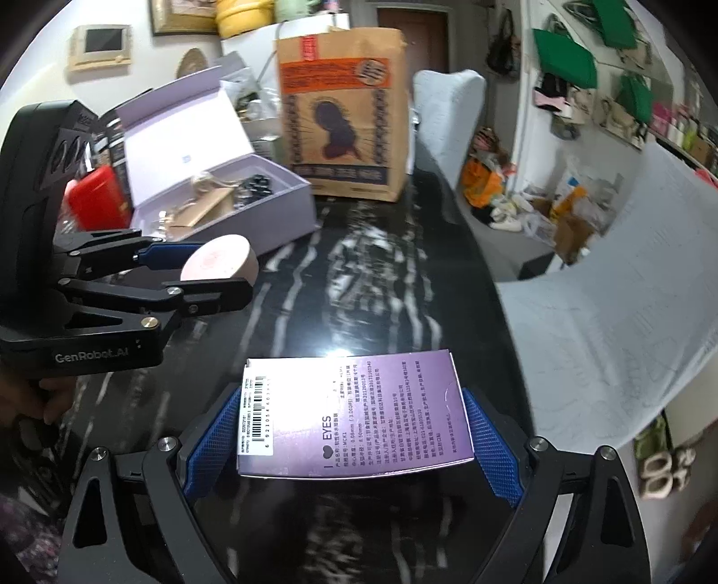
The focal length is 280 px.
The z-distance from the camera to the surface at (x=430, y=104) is 25.0 in.
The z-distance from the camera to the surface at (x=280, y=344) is 8.1 in.
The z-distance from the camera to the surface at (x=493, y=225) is 61.0 in.
